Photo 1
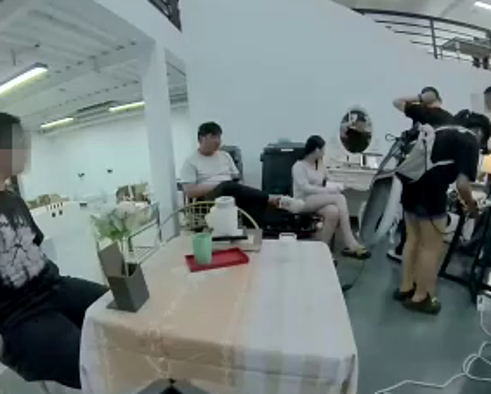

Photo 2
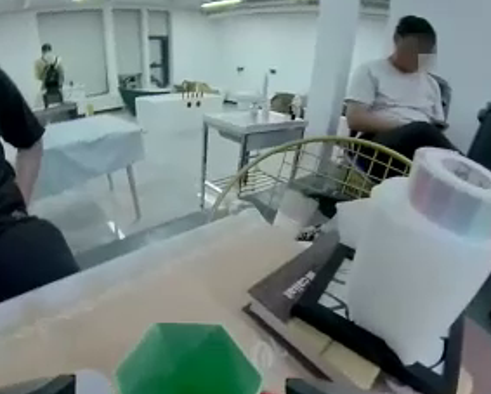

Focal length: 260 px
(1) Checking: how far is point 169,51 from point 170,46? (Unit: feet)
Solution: Around 0.4 ft
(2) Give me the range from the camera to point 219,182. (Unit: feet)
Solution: Around 7.5 ft
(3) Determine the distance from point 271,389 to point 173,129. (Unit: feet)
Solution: Around 13.3 ft
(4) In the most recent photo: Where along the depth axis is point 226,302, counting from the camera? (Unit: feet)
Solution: Around 0.8 ft
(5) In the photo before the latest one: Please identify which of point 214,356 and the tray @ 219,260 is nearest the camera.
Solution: Point 214,356
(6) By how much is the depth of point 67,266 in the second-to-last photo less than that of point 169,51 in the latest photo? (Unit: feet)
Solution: 8.4 ft
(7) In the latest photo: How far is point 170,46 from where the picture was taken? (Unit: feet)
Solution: Around 17.0 ft
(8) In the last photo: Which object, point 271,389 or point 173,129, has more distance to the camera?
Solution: Point 173,129
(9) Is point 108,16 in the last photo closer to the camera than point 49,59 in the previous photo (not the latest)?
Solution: No
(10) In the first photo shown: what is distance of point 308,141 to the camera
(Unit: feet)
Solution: Around 9.4 ft
